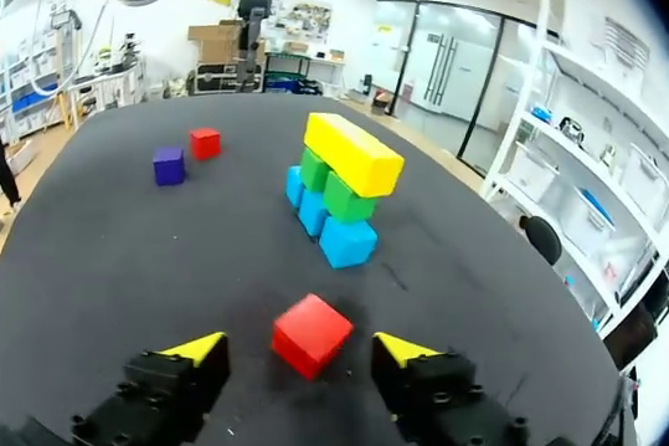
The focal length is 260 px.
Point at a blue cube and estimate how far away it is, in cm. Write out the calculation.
Pixel: (346, 242)
Edges: (321, 240), (374, 248)
Apparent size = √((374 − 321)² + (248 − 240)²) = 54 px
True size ≈ 4.1 cm
Depth = focal length × true size / apparent size = 260 × 4.1 / 54 = 19.7 cm
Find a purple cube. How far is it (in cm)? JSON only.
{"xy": [168, 162], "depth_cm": 22.9}
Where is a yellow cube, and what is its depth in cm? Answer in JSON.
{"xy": [366, 164], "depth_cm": 15.8}
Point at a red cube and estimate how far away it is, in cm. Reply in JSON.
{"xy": [310, 332], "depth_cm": 12.5}
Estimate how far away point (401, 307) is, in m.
0.183
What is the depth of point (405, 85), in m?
3.574
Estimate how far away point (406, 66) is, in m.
3.403
